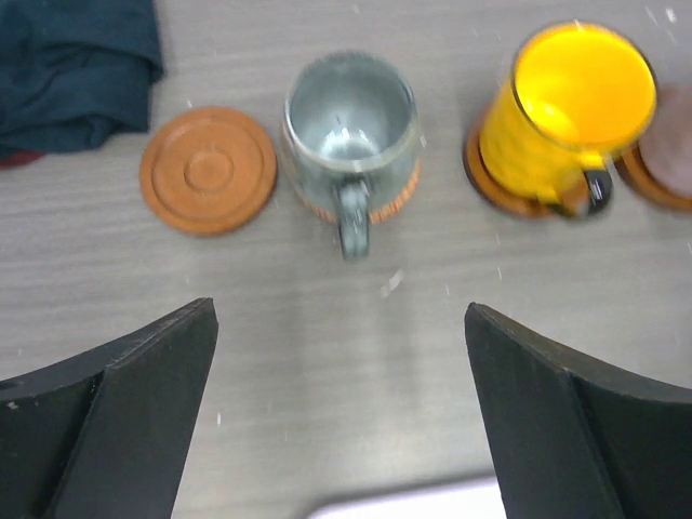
distance from the spot at (502, 273) to the dark blue cloth at (76, 65)?
about 14.6 inches
Find the yellow-orange cup and give the pixel.
(573, 109)
Give the depth of the spot at (482, 320) relative to the camera.
about 5.1 inches
